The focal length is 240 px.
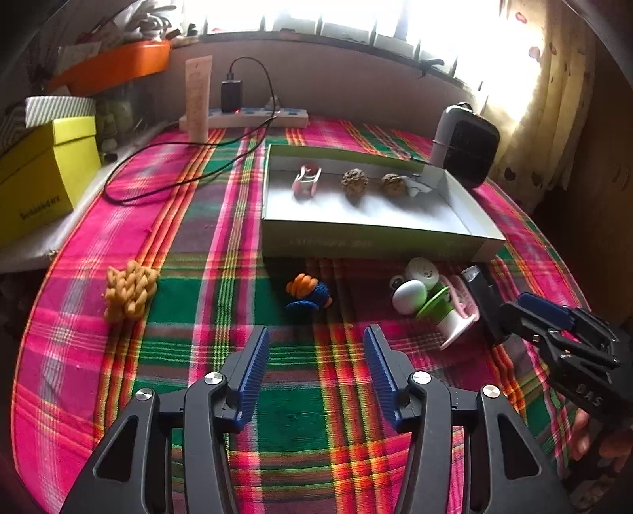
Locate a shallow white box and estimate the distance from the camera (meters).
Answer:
(372, 237), 0.175 meters

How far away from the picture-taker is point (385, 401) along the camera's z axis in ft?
0.250

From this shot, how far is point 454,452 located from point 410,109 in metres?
0.742

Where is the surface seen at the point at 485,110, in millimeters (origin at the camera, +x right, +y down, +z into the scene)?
(535, -501, 508)

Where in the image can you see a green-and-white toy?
[427, 303]

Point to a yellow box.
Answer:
(36, 174)

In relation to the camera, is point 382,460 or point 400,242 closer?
point 382,460

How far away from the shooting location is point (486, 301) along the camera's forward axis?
153 mm

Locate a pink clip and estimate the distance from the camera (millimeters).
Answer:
[306, 182], 237 millimeters

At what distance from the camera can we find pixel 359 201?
252mm

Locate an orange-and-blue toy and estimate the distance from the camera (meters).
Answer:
[307, 293], 0.147 meters

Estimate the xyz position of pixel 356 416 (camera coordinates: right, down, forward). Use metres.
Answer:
(0.022, 0.082, 0.116)

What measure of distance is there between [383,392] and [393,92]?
70.0 centimetres

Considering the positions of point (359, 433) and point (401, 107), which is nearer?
point (359, 433)

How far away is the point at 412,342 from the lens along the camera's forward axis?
152 millimetres

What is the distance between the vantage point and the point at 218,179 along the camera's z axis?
0.821 ft

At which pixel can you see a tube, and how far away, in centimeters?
(198, 103), 26.8 centimeters

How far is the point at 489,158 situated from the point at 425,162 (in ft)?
0.397

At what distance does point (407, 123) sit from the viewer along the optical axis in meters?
0.578

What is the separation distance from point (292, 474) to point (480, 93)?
970 millimetres

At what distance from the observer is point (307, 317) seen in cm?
15.5

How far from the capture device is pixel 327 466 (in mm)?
95

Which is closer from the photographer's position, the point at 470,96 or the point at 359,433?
the point at 359,433
